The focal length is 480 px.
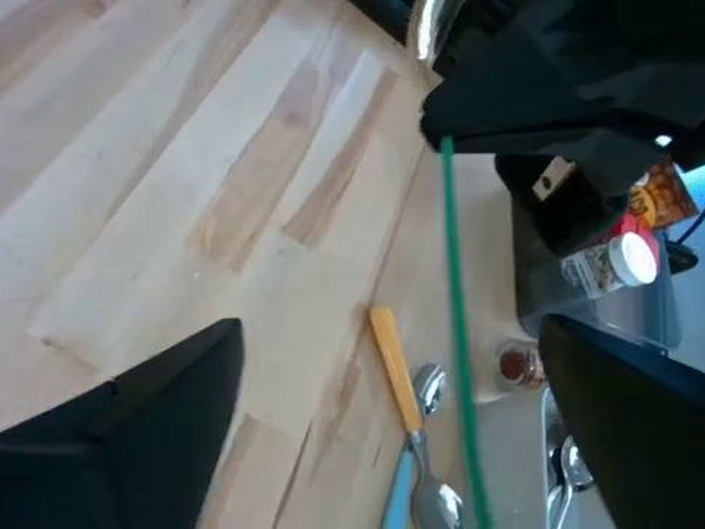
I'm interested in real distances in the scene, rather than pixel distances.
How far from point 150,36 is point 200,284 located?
0.198 m

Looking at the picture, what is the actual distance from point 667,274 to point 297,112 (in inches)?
15.88

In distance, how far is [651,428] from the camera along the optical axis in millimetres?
73

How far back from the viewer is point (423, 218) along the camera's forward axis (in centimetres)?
44.1

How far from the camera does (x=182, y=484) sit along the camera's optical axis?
78 mm

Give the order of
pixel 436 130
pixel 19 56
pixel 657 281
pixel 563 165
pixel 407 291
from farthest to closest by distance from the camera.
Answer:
pixel 657 281 → pixel 407 291 → pixel 19 56 → pixel 563 165 → pixel 436 130

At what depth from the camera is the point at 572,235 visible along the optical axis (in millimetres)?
207

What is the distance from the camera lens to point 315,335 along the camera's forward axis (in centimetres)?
34.6

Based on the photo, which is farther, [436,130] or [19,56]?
[19,56]

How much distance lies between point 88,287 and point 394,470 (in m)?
0.235

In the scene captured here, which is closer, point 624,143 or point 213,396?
point 213,396

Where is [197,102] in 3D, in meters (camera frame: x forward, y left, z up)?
(0.361, 0.117, 0.122)

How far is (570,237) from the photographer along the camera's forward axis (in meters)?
0.208

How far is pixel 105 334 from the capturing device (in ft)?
0.911

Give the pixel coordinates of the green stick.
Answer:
(458, 309)

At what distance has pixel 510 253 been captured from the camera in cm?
48.8

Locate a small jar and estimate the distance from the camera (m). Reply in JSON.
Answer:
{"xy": [520, 363], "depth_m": 0.401}

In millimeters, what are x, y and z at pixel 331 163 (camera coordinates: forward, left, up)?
(407, 18, 85)

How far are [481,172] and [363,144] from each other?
14.8 cm
